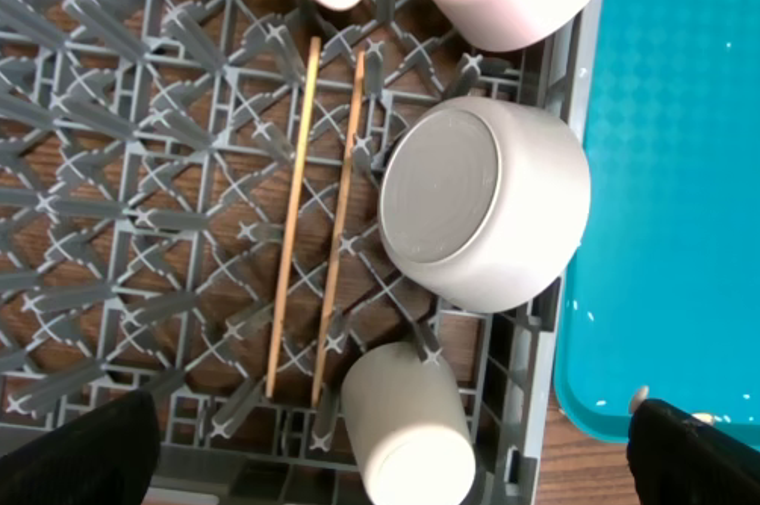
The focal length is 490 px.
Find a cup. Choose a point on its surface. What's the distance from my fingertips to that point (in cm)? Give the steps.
Where the fingertips would meet: pixel (392, 418), depth ~ 9.5 cm
Cup: pixel (411, 424), depth ~ 24.0 cm
Ahead = object depth - fingertip depth = 24.0 - 9.5 = 14.5 cm
Right of the fingertips ~ 0.8 cm
Down from the fingertips ~ 5.4 cm
Straight-line distance = sqrt(ahead**2 + right**2 + down**2) = sqrt(14.5**2 + 0.8**2 + 5.4**2) = 15.5 cm
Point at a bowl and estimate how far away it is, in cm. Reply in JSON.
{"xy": [479, 198], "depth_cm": 22.4}
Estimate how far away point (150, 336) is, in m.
0.328
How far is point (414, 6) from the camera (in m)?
0.336
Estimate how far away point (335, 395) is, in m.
0.325
